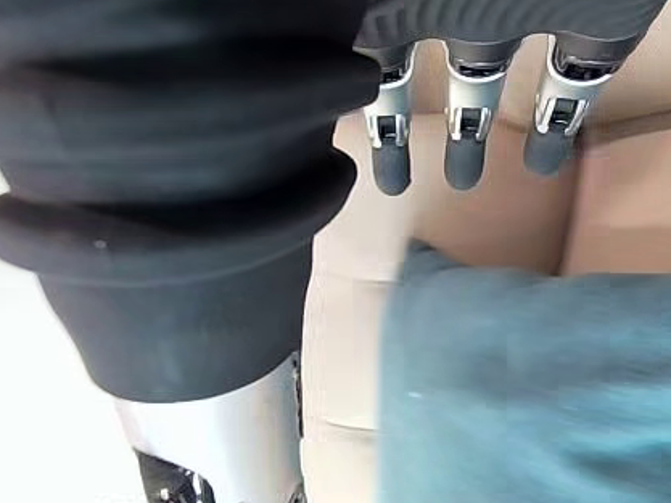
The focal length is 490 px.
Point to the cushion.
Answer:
(581, 437)

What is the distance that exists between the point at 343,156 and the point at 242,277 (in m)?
0.02

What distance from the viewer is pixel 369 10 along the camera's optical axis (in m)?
0.07

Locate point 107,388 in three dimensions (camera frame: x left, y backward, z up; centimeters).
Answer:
(3.3, -7.3, -2.0)

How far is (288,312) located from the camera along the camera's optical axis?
0.07 metres

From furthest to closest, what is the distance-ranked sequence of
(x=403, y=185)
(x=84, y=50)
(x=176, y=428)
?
(x=403, y=185) > (x=176, y=428) > (x=84, y=50)

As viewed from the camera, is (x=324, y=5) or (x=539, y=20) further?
(x=539, y=20)

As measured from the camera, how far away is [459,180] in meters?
0.19

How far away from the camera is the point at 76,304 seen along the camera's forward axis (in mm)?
65

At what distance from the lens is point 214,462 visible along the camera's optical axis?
0.08 metres

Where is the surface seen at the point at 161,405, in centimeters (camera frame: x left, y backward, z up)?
(2.5, -7.1, -2.2)

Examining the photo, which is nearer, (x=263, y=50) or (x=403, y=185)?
(x=263, y=50)

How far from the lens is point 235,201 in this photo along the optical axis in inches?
2.36

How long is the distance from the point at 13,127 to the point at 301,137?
0.094 ft

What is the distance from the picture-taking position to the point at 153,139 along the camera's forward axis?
0.170ft

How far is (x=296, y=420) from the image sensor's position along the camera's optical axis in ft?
0.28

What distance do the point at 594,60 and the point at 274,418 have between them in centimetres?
11.0
